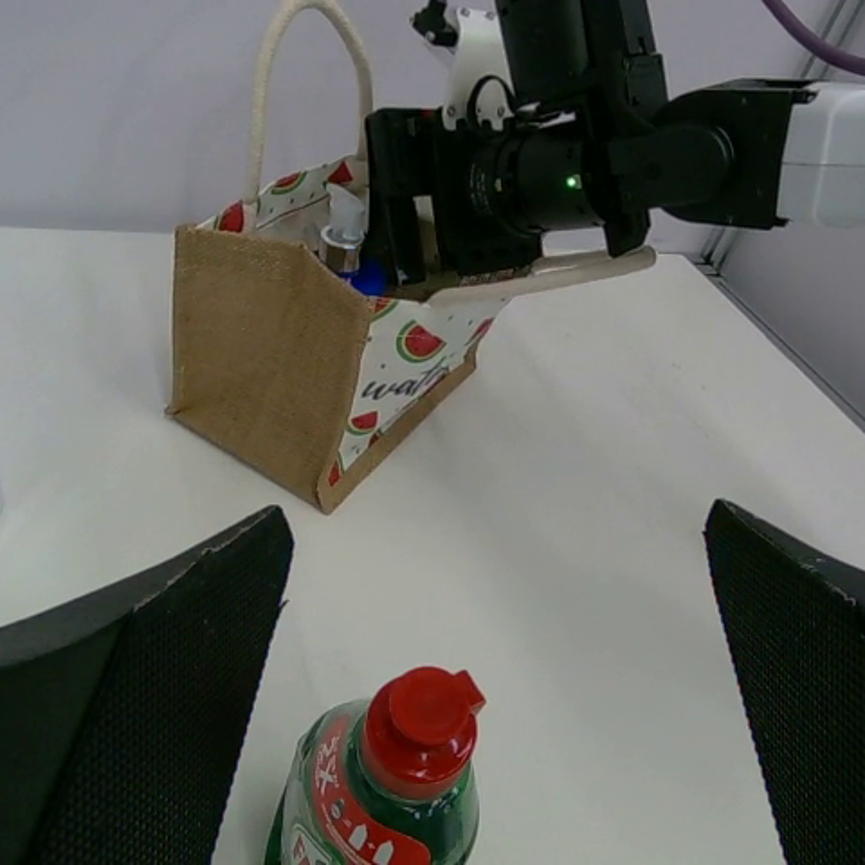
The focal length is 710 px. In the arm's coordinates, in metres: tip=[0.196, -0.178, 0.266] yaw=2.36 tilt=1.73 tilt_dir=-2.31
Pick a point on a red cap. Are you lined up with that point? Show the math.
Red cap: at (417, 746)
Where the gripper would land if it went straight down: (435, 670)
Offset right in the image ≈ -0.003 m
Offset up in the image ≈ -0.020 m
Image right, in the arm's axes = (cos(yaw), sin(yaw)) = (cos(2.36), sin(2.36)) = (-0.710, 0.704)
Image up, in the arm's axes = (-sin(yaw), cos(yaw)) = (-0.704, -0.710)
Move = offset right · image right + offset up · image up = -0.003 · (-0.710, 0.704) + (-0.020) · (-0.704, -0.710) = (0.016, 0.012) m
Target = tip + move = (0.196, -0.178) + (0.016, 0.012) = (0.212, -0.166) m
Distance to move = √(0.016² + 0.012²) = 0.02000 m
Lined up (within 0.02 m)? 0.02000 ≥ 0.02, so no
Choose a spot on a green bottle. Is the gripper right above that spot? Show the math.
Green bottle: at (381, 784)
Where the gripper would land if it went straight down: (435, 670)
Offset right in the image ≈ -0.009 m
Offset up in the image ≈ -0.023 m
Image right, in the arm's axes = (cos(yaw), sin(yaw)) = (cos(2.36), sin(2.36)) = (-0.710, 0.704)
Image up, in the arm's axes = (-sin(yaw), cos(yaw)) = (-0.704, -0.710)
Move = offset right · image right + offset up · image up = -0.009 · (-0.710, 0.704) + (-0.023) · (-0.704, -0.710) = (0.023, 0.010) m
Target = tip + move = (0.196, -0.178) + (0.023, 0.010) = (0.219, -0.168) m
Distance to move = √(0.023² + 0.010²) = 0.025 m
Lined up (within 0.02 m)? 0.025 ≥ 0.02, so no
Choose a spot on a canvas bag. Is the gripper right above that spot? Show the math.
Canvas bag: at (305, 377)
Where the gripper would land if it went straight down: (435, 670)
Offset right in the image ≈ -0.074 m
Offset up in the image ≈ 0.244 m
Image right, in the arm's axes = (cos(yaw), sin(yaw)) = (cos(2.36), sin(2.36)) = (-0.710, 0.704)
Image up, in the arm's axes = (-sin(yaw), cos(yaw)) = (-0.704, -0.710)
Move = offset right · image right + offset up · image up = -0.074 · (-0.710, 0.704) + 0.244 · (-0.704, -0.710) = (-0.119, -0.225) m
Target = tip + move = (0.196, -0.178) + (-0.119, -0.225) = (0.077, -0.403) m
Distance to move = √((-0.119)² + (-0.225)²) = 0.255 m
Lined up (within 0.02 m)? 0.255 ≥ 0.02, so no
